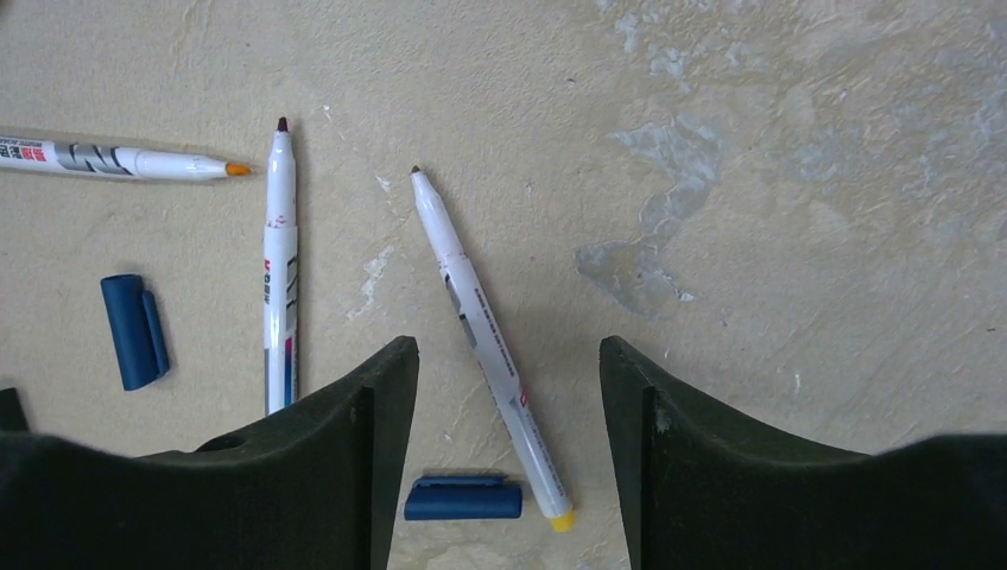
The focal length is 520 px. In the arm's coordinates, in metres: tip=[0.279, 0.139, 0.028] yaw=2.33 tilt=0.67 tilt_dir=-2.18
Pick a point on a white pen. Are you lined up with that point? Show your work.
White pen: pixel (467, 293)
Spot straight below the gripper: (517, 327)
Offset right in the image ~ -0.014 m
Offset up in the image ~ 0.013 m
Image right, in the arm's axes = (cos(yaw), sin(yaw)) = (cos(2.33), sin(2.33)) = (-0.688, 0.725)
Image up, in the arm's axes = (-sin(yaw), cos(yaw)) = (-0.725, -0.688)
Move = offset right * image right + offset up * image up = -0.014 * (-0.688, 0.725) + 0.013 * (-0.725, -0.688) = (0.000, -0.019) m
Goal = tip + move = (0.279, 0.139) + (0.000, -0.019) = (0.279, 0.120) m
Distance to move = sqrt(0.000**2 + (-0.019)**2) = 0.019 m
Lined up (within 0.02 m)? 0.019 < 0.02, so yes
